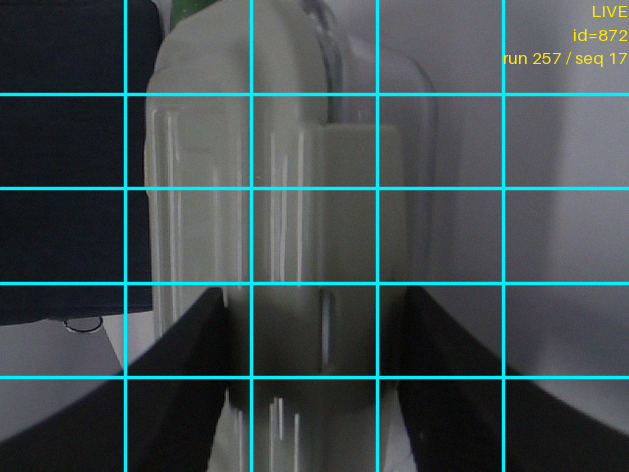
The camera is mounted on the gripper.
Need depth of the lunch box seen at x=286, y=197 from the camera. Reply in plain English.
8.7 centimetres from the camera.

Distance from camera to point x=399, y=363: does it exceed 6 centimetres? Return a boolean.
True

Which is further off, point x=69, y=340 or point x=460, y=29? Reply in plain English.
The more distant is point x=69, y=340.

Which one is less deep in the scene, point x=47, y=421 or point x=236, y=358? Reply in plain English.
It looks like point x=47, y=421 is nearer.

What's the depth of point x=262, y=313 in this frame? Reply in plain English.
Maybe 9.4 centimetres.

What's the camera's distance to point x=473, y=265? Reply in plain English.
Depth: 12.7 centimetres.

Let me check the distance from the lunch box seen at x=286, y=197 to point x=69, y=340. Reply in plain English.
Best guess: 104.5 centimetres.

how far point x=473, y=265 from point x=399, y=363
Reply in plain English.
Best guess: 3.4 centimetres.

